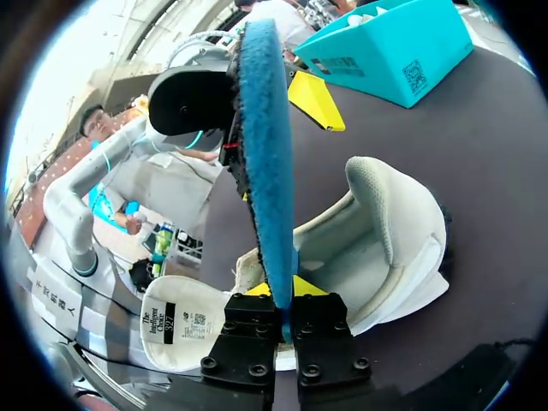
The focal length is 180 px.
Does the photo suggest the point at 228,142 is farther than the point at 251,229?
No

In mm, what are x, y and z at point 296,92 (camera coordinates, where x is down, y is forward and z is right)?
(-68, 88, 6)

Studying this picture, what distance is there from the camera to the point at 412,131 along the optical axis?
17.6 cm

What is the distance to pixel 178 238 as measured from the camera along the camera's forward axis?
182.1cm

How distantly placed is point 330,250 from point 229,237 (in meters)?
0.35

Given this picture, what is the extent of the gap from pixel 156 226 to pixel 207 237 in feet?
5.78

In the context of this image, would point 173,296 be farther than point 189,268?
No

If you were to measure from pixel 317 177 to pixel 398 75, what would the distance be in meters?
0.20

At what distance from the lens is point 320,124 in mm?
88

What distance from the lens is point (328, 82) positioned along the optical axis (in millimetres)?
402

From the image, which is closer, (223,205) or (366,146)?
(366,146)

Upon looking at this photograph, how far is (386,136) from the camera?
0.679 feet

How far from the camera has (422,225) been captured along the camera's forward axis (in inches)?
2.58

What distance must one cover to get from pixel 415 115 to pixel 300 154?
23.3 cm

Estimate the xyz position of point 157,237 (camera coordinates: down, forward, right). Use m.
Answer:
(0.308, 1.660, -1.480)

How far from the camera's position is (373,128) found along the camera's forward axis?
0.23 meters

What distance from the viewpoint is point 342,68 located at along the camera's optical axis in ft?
0.84
